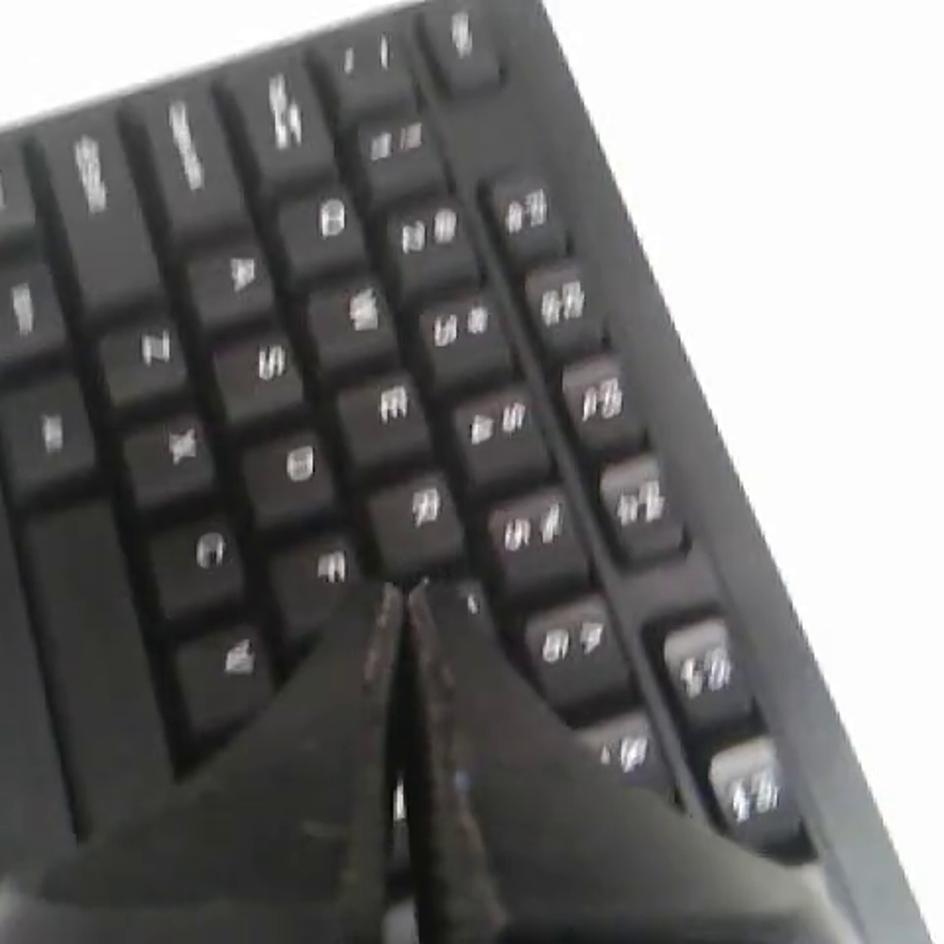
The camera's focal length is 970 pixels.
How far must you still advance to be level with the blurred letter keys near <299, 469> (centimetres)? 5.8 centimetres.
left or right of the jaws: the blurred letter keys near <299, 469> Left.
